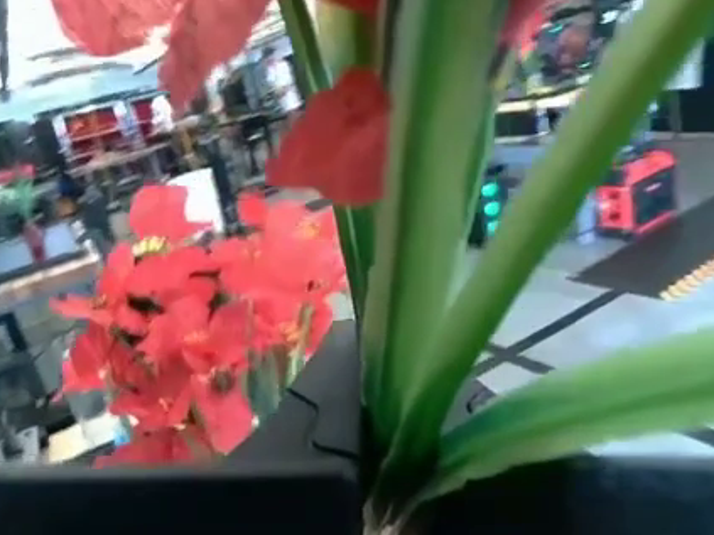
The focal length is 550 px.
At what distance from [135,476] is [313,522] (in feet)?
0.04

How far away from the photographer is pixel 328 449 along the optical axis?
0.06 meters

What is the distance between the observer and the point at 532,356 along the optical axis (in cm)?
241.2

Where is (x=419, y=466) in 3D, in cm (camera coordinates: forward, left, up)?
(7.1, -0.8, -2.5)

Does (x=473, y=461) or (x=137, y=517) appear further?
(x=473, y=461)

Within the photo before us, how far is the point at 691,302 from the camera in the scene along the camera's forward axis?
2528 mm

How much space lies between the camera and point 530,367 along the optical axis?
2342 mm

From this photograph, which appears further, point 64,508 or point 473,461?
point 473,461

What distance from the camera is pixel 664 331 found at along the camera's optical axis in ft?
7.75

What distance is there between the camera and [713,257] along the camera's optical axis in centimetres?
286.6

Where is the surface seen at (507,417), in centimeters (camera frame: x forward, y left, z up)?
(6.9, -1.8, -1.8)

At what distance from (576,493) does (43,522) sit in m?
0.04

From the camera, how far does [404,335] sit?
0.280ft

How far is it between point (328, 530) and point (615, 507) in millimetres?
19

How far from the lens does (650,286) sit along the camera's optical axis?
2741 mm

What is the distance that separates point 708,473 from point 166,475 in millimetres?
35

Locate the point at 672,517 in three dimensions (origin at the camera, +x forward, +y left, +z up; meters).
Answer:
(0.037, -0.020, -0.016)

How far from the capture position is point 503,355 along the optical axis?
2.50 metres
